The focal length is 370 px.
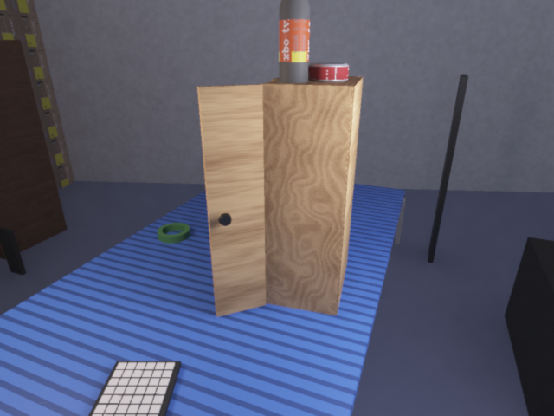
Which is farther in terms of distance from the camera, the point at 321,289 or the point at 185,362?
the point at 321,289

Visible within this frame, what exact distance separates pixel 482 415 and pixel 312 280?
4.320 feet

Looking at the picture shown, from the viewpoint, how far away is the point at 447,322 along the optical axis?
2161mm

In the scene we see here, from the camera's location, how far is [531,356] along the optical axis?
1689 mm

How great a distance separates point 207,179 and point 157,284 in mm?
415

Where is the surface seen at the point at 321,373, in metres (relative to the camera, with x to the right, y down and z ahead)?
(0.088, 0.328, 0.736)

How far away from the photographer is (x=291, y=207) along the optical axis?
32.17 inches

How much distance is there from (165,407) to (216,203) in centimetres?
38.7

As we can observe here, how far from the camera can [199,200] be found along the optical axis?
1572 mm

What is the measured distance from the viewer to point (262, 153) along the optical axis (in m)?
0.776

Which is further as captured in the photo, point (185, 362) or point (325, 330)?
point (325, 330)

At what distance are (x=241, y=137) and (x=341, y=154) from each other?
0.204 metres

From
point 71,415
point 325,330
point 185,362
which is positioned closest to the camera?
point 71,415

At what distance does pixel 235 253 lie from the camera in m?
0.840

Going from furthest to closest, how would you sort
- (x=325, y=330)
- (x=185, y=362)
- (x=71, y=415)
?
(x=325, y=330)
(x=185, y=362)
(x=71, y=415)

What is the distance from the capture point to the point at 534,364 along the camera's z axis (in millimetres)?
1635

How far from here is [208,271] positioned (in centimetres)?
107.3

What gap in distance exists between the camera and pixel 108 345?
80.7 cm

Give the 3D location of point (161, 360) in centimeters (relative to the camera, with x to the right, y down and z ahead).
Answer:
(-23.2, 30.7, 74.9)

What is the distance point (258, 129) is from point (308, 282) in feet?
1.227

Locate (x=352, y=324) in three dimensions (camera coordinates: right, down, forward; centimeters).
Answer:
(17.6, 27.1, 86.7)

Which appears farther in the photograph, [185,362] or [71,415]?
[185,362]

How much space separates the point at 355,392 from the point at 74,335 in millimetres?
619
